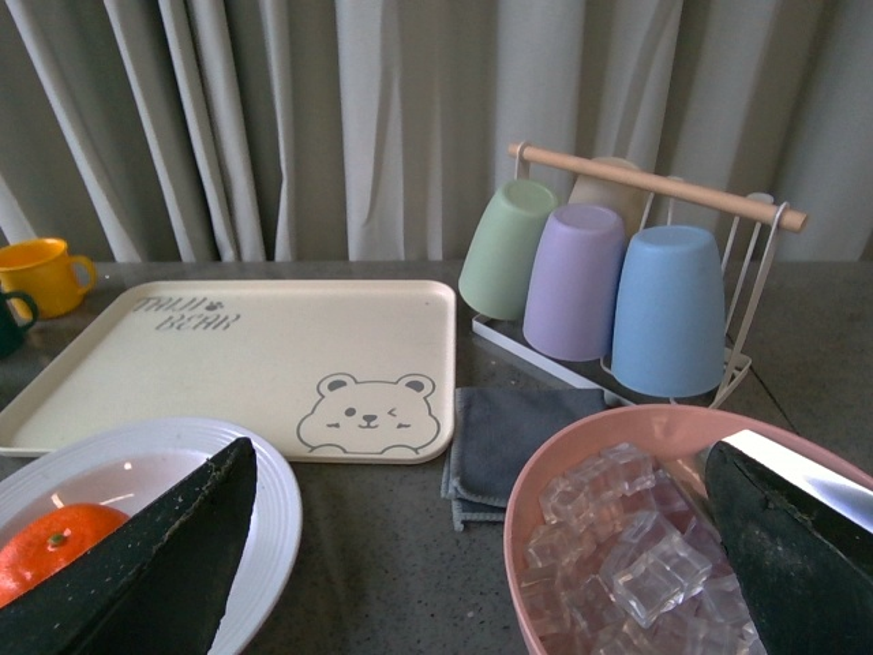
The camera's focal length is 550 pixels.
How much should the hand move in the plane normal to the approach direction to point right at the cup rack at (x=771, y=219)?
It's 21.4 cm right and 4.4 cm down.
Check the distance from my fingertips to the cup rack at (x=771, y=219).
35.1 cm away.
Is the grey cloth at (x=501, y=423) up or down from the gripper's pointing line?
Move down.
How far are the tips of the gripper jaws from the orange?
Distance is 29.8 cm.
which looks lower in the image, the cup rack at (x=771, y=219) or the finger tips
In the image, the finger tips appear lower than the cup rack at (x=771, y=219).
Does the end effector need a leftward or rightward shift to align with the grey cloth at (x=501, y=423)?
For the grey cloth, it's right.
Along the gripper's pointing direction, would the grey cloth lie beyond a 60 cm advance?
No.
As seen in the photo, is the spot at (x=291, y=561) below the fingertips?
Yes.
